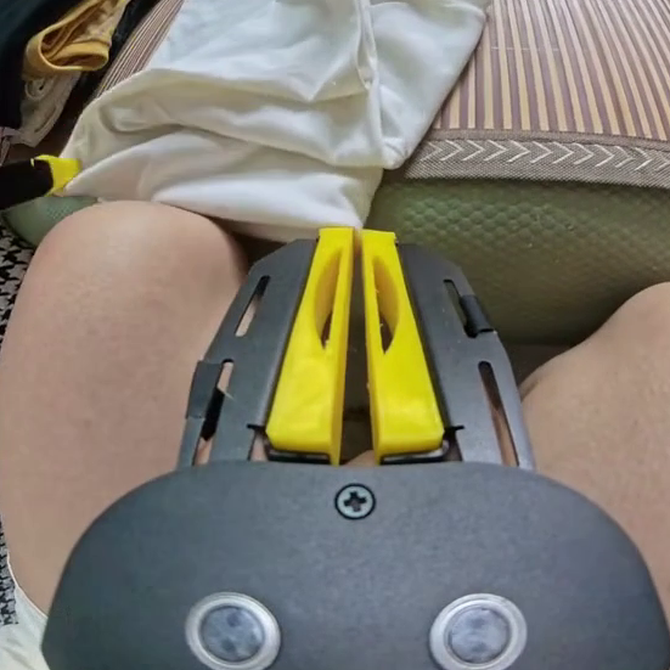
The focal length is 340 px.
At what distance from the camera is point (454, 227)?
174mm

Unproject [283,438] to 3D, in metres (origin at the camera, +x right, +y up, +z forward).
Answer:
(-0.010, -0.021, 0.069)

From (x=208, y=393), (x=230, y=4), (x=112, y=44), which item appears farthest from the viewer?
(x=112, y=44)

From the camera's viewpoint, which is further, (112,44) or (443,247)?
(112,44)

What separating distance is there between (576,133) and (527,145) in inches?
1.26

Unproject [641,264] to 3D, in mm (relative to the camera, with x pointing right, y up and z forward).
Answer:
(172, 28, 141)

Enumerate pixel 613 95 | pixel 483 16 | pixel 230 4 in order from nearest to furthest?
pixel 613 95 < pixel 483 16 < pixel 230 4

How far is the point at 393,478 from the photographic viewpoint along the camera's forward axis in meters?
0.06

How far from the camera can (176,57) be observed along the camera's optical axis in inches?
9.01

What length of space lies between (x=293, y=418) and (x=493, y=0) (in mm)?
294

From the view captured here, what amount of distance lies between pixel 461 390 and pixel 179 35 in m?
0.39

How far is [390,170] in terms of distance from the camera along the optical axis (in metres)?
0.17

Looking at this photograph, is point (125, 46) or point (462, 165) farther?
point (125, 46)

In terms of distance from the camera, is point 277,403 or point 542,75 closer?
point 277,403

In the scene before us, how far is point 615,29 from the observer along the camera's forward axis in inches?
4.52

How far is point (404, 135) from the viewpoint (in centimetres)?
15.9

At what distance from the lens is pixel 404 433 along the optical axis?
67 mm

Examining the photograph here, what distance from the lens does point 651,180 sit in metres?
0.12

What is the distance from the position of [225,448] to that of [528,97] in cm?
22.0

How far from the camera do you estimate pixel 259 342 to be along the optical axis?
3.23 inches

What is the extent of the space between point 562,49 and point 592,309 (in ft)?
0.57

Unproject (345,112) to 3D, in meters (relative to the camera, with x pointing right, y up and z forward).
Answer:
(0.004, 0.120, 0.159)

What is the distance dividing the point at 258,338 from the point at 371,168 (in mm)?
128
